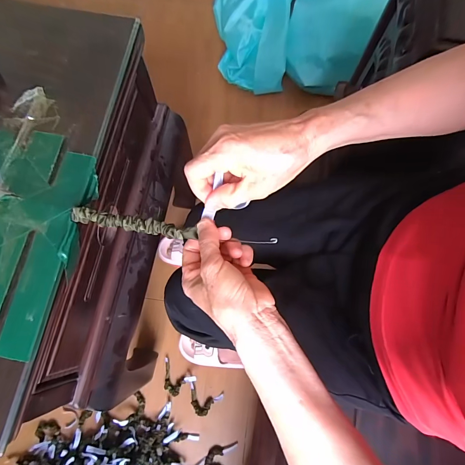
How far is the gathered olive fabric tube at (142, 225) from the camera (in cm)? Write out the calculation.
Opposite edges: (71, 213), (197, 234)
Real size ≈ 14.3 cm
Size in pixels = √((197 − 71)² + (234 − 213)²) = 128 px
Focal length ≈ 290 px
Depth = focal length × real size / size in pixels = 290 × 14.3 / 128 = 32.4 cm
